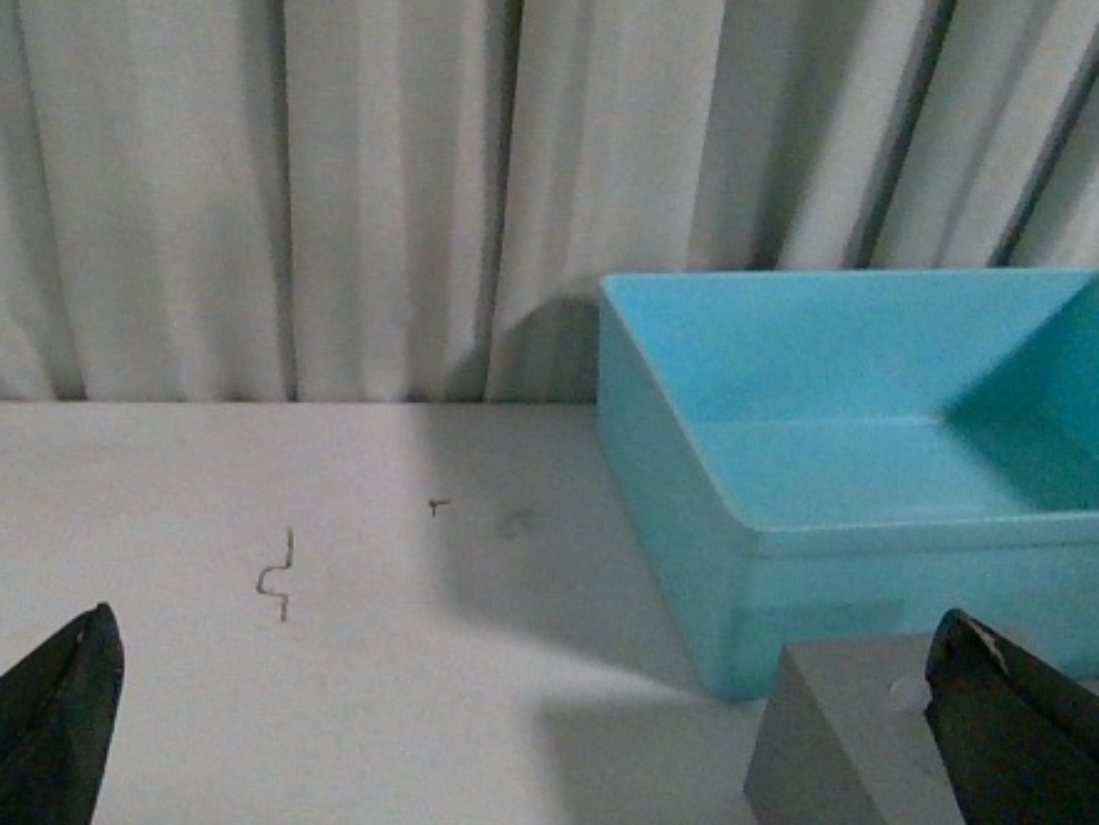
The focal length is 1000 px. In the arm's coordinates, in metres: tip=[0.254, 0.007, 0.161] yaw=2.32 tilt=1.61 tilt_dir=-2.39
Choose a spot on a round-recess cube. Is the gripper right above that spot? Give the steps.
Round-recess cube: pixel (864, 823)
Going straight down, the gripper lands: below the picture
Gap right in the picture: about 0.135 m
Gap up in the picture: about 0.127 m
Picture right, in the arm's axes = (cos(yaw), sin(yaw)) = (cos(2.32), sin(2.32)) = (-0.681, 0.732)
Picture up, in the arm's axes = (-sin(yaw), cos(yaw)) = (-0.732, -0.681)
Move = gap right * picture right + gap up * picture up = 0.135 * (-0.681, 0.732) + 0.127 * (-0.732, -0.681) = (-0.185, 0.012) m
Goal = tip + move = (0.254, 0.007) + (-0.185, 0.012) = (0.069, 0.019) m
Length of the move = sqrt((-0.185)^2 + 0.012^2) = 0.185 m
Lined up (within 0.02 m)? 0.185 >= 0.02, so no
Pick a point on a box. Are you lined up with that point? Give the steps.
Box: pixel (752, 535)
Going straight down, the gripper lands: below the picture
Gap right in the picture: about 0.125 m
Gap up in the picture: about 0.230 m
Picture right, in the arm's axes = (cos(yaw), sin(yaw)) = (cos(2.32), sin(2.32)) = (-0.681, 0.732)
Picture up, in the arm's axes = (-sin(yaw), cos(yaw)) = (-0.732, -0.681)
Move = gap right * picture right + gap up * picture up = 0.125 * (-0.681, 0.732) + 0.230 * (-0.732, -0.681) = (-0.253, -0.065) m
Goal = tip + move = (0.254, 0.007) + (-0.253, -0.065) = (0.001, -0.058) m
Length of the move = sqrt((-0.253)^2 + (-0.065)^2) = 0.261 m
Lined up (within 0.02 m)? 0.261 >= 0.02, so no
